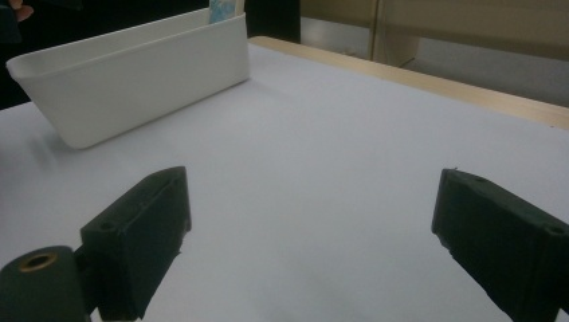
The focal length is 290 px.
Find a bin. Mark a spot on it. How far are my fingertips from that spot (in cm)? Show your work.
Where the fingertips would meet: at (307, 178), depth ≈ 11.2 cm
Bin: at (134, 81), depth ≈ 34.4 cm
Ahead = object depth - fingertip depth = 34.4 - 11.2 = 23.2 cm
Right of the fingertips ≈ -18.5 cm
Down from the fingertips ≈ -10.1 cm
Total distance = √(ahead² + right² + down²) = √(23.2² + (-18.5)² + (-10.1)²) = 31.3 cm
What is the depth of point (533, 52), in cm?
123.8
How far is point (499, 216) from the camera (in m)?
0.064
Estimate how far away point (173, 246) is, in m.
0.082
